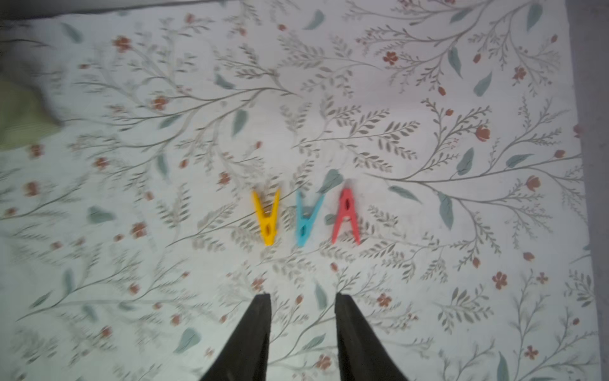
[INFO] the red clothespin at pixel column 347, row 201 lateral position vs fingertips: Right by 4.7 centimeters
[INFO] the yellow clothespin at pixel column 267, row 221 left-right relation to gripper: Left
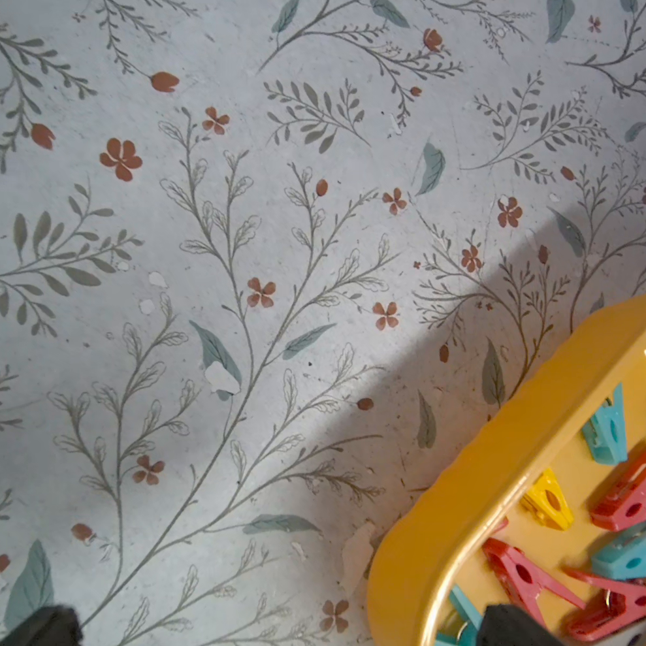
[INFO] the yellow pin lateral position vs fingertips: Right by 12.0 centimeters
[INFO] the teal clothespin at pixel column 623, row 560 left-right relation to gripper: Right
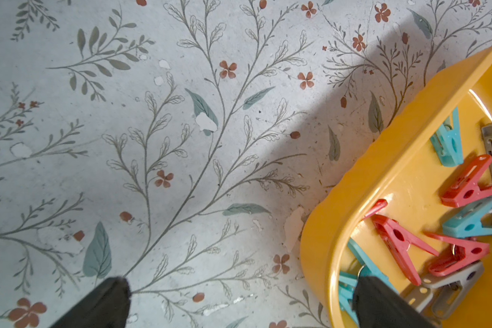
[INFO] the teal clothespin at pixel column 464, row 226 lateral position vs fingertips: Right by 16.9 centimeters
